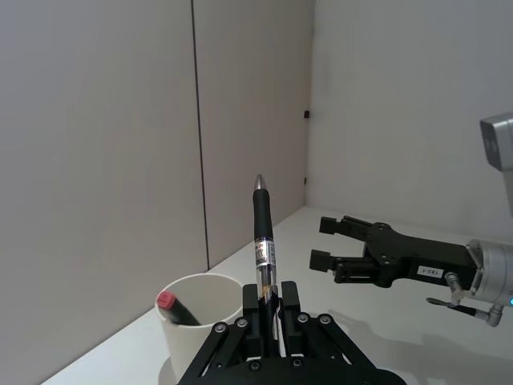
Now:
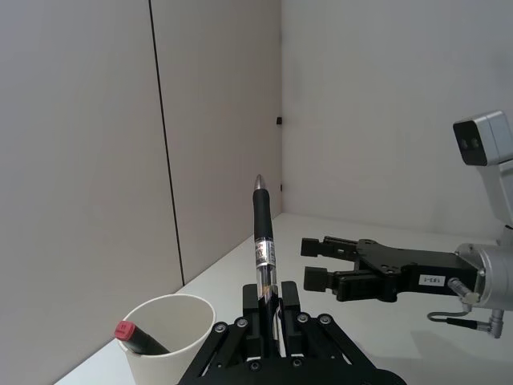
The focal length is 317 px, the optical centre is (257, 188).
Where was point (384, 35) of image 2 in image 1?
[417, 32]
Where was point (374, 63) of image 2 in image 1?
[405, 60]
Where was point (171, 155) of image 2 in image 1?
[203, 145]
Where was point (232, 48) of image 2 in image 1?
[265, 43]
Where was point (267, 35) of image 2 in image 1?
[298, 30]
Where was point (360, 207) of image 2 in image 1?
[383, 203]
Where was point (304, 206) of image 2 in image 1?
[327, 200]
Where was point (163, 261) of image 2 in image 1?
[193, 244]
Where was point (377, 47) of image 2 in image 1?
[409, 44]
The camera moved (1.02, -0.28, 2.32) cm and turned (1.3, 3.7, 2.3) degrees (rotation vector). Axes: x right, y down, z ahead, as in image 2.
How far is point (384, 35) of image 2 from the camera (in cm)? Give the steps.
Match in image 1: (417, 32)
Lens distortion: small
With the camera's turn undone = (417, 32) rotated by (-1.3, -3.7, -2.3) degrees = (385, 40)
Shift in y = 40 - 35 = 5 px, too small to triangulate
Estimated depth ≈ 65.5 cm
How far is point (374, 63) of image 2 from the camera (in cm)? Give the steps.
Match in image 1: (405, 60)
Lens distortion: small
With the camera's turn undone = (405, 60) rotated by (-1.3, -3.7, -2.3) degrees = (375, 66)
Shift in y = 66 - 63 = 3 px, too small to triangulate
Estimated depth ≈ 68.0 cm
